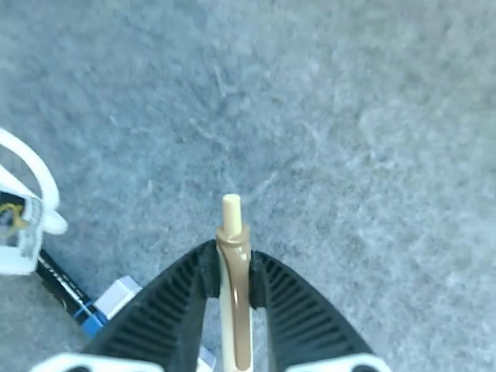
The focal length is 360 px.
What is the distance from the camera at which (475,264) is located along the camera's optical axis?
17.9cm

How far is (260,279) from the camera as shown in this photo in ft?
0.39

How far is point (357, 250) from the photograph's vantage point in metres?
0.18

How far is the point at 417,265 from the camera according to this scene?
179 millimetres

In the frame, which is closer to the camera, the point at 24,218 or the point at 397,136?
the point at 24,218

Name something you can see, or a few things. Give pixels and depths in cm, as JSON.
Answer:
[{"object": "beige pen", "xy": [233, 220], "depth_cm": 12.3}]

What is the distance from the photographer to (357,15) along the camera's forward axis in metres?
0.20

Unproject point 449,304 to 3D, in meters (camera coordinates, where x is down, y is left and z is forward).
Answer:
(0.059, -0.101, 0.177)

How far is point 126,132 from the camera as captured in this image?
18.8 cm

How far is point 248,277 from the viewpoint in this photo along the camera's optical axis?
0.409 feet

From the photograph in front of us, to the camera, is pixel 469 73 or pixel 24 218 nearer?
pixel 24 218

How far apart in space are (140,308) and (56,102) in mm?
143

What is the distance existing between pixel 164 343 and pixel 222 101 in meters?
0.13

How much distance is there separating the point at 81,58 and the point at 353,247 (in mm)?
174

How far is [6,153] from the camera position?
188 mm

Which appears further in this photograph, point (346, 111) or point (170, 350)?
point (346, 111)

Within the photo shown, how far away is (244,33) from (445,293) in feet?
0.56

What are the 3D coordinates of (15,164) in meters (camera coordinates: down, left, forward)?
(-0.011, 0.119, 0.187)
